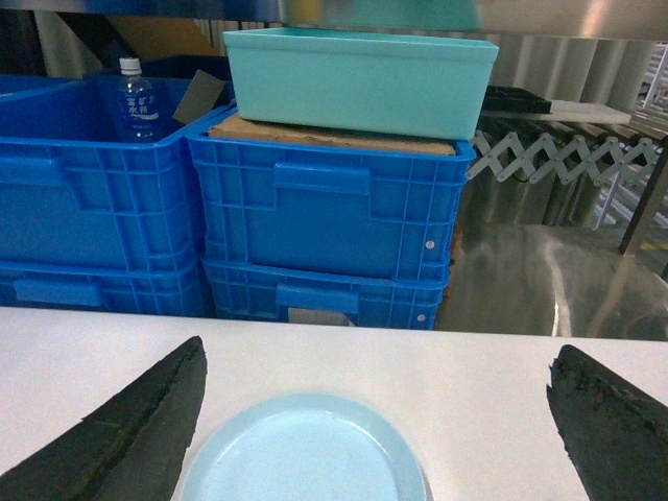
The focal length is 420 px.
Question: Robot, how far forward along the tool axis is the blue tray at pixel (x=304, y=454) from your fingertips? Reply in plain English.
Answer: Around 0.149 m to go.

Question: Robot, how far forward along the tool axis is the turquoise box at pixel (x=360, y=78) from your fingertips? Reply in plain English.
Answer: Around 0.442 m to go.

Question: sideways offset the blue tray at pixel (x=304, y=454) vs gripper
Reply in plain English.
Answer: It comes to 0.042 m to the left.

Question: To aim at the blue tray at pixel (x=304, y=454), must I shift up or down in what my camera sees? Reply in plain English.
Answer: Down in the wrist-cam view.

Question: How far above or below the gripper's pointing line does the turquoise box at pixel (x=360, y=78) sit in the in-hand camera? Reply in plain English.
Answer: 0.010 m up.

